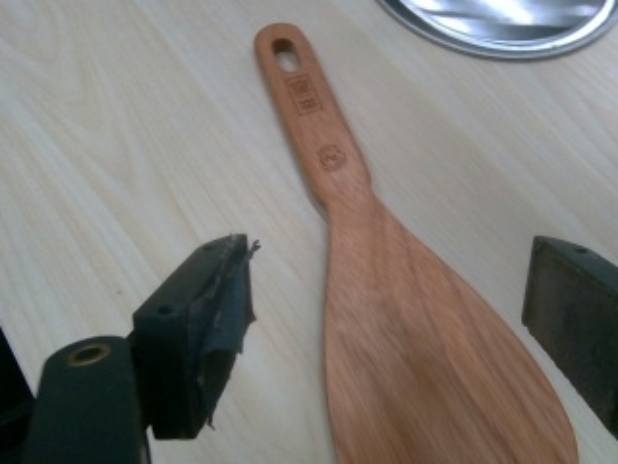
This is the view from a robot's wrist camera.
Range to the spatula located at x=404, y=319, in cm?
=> around 14.9 centimetres
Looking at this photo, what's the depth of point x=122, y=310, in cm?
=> around 16.2 centimetres
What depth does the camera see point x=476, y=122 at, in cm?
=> around 18.7 centimetres
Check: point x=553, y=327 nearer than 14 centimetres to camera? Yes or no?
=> yes
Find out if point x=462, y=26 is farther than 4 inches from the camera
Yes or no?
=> yes
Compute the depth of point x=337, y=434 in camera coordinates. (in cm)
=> around 13.9 centimetres
